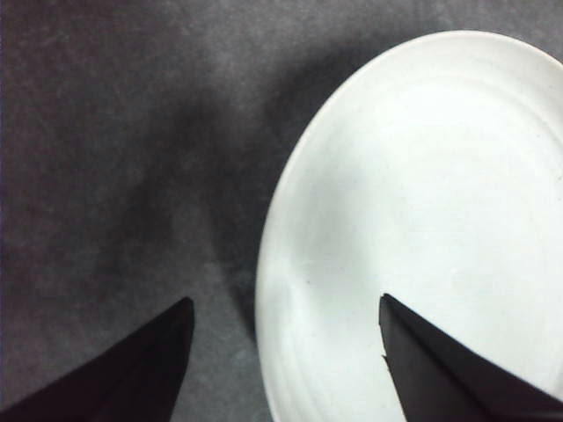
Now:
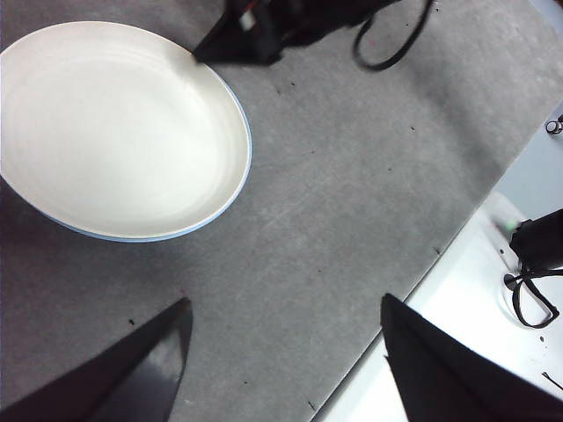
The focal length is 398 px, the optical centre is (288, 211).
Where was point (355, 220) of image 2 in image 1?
out of view
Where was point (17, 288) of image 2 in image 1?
out of view
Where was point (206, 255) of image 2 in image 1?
out of view
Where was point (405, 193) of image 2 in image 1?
out of view
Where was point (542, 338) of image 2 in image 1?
out of view
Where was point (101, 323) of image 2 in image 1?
out of view
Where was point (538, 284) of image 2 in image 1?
out of view
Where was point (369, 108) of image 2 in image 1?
out of view
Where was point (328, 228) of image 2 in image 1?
out of view
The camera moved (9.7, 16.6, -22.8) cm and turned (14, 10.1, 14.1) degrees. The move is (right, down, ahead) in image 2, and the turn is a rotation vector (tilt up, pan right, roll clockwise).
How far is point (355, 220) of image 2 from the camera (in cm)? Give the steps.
In image 1: out of view, so can't triangulate
Estimated depth ≈ 41.9 cm
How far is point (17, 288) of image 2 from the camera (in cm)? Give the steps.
In image 1: out of view, so can't triangulate
Estimated depth ≈ 28.0 cm
